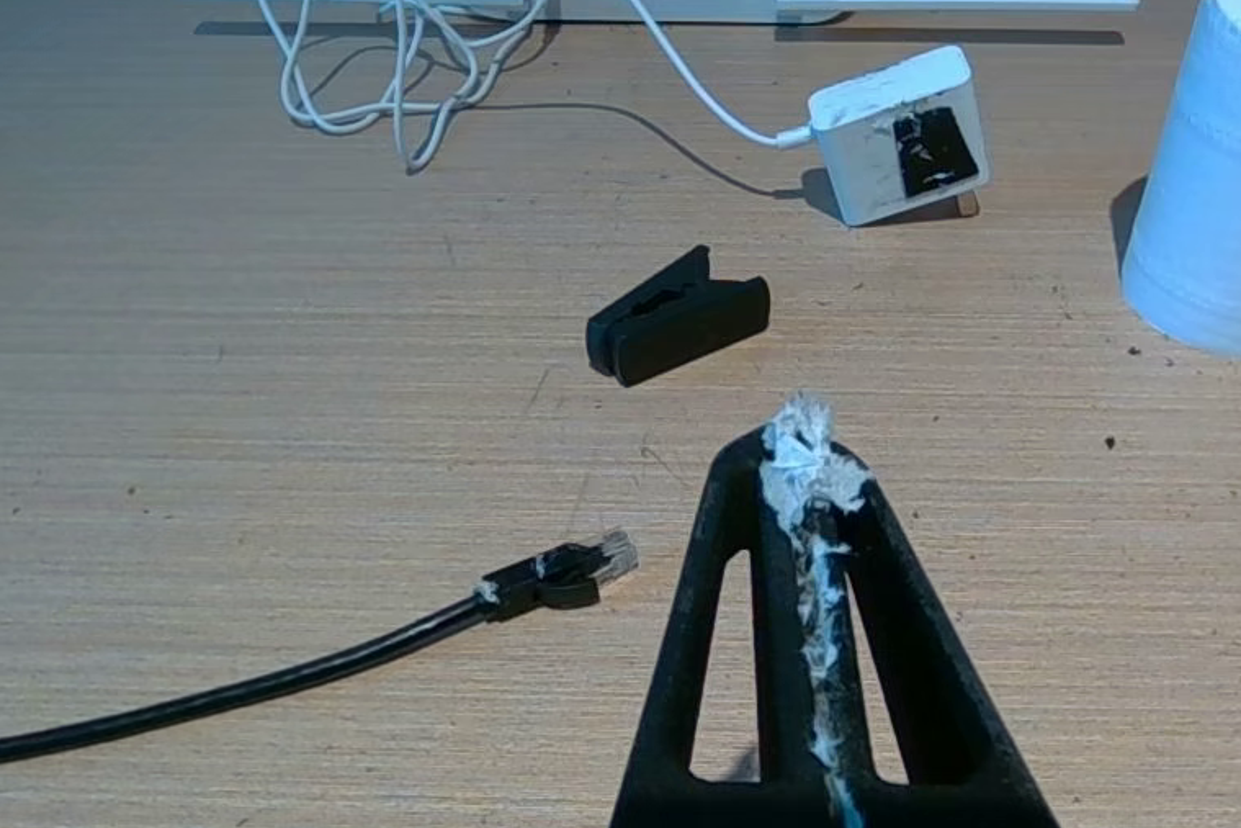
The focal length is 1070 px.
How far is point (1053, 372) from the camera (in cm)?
35.9
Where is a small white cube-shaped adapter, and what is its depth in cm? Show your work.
Position in the image: (893, 118)
Endpoints: (824, 162), (978, 111)
Size in pixels = √((978 − 824)² + (162 − 111)²) = 162 px
Real size ≈ 5.8 cm
Distance from the camera = focal length × real size ÷ size in pixels = 1070 × 5.8 ÷ 162 = 38.3 cm
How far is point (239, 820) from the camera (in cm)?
25.2
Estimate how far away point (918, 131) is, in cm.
39.0
